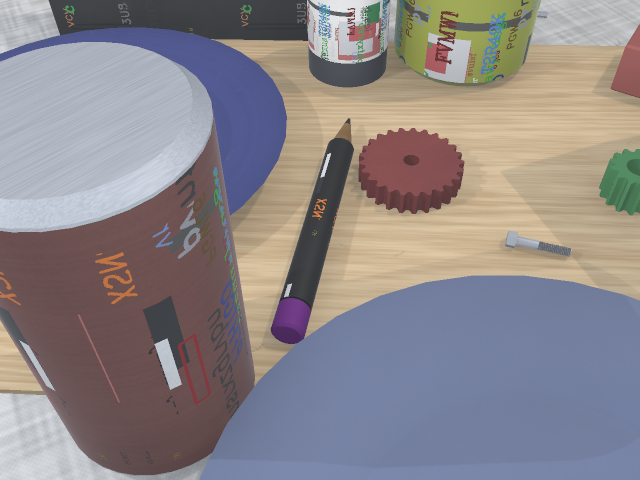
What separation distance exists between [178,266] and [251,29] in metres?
0.276

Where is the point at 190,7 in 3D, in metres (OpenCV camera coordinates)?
(-0.075, -0.135, 0.389)

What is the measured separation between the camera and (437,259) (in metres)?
0.280

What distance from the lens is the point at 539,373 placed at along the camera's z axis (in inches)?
9.21

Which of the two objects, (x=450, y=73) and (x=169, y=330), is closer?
(x=169, y=330)

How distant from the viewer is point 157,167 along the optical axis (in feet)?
0.453

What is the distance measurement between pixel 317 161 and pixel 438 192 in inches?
2.51

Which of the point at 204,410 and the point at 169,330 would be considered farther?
the point at 204,410

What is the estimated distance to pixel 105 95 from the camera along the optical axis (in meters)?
0.154

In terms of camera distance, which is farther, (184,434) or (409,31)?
(409,31)

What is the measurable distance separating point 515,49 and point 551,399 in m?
0.197

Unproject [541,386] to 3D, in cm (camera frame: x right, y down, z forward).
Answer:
(7.7, 5.1, 23.2)

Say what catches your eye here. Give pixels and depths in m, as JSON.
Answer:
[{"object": "marker", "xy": [313, 241], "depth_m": 0.270}, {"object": "gear", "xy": [410, 170], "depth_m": 0.302}]

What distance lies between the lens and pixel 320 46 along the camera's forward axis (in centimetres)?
35.4

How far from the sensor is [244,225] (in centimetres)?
29.5

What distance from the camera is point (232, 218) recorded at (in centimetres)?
29.8

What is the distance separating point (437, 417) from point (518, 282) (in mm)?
62

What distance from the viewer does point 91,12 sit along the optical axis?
39.2 centimetres
